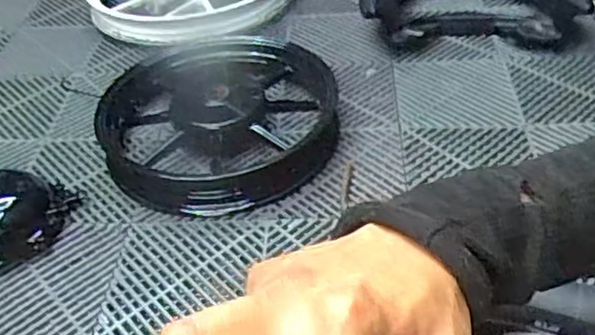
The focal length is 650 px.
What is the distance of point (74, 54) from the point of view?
1.20 metres

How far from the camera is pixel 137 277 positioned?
2.702ft

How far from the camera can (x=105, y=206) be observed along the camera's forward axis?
916mm

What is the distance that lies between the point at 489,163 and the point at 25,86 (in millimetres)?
777

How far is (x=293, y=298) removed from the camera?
24.2 cm

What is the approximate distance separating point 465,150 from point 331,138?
0.20 meters

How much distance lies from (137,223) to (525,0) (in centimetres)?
83.7

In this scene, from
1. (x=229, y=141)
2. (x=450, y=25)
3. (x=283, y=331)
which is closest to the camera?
(x=283, y=331)

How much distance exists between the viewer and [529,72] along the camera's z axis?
43.17 inches

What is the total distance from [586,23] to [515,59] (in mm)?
131

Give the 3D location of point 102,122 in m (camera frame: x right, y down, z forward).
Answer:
(-0.294, -0.068, 0.983)

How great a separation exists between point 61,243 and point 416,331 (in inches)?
28.24

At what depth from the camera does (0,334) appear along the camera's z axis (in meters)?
0.77

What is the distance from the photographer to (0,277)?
81.9 cm

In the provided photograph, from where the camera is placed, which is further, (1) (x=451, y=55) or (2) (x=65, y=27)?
(2) (x=65, y=27)

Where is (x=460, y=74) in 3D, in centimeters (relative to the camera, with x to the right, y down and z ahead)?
(27.7, -15.8, 110.4)

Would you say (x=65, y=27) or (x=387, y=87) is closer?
(x=387, y=87)

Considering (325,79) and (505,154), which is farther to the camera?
(325,79)

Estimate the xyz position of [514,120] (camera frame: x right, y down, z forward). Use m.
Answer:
(0.334, -0.072, 1.003)

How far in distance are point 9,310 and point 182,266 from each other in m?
0.21

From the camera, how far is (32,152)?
3.303ft

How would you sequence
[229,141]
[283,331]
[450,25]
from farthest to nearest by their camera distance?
[450,25], [229,141], [283,331]

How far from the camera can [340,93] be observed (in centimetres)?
107.1
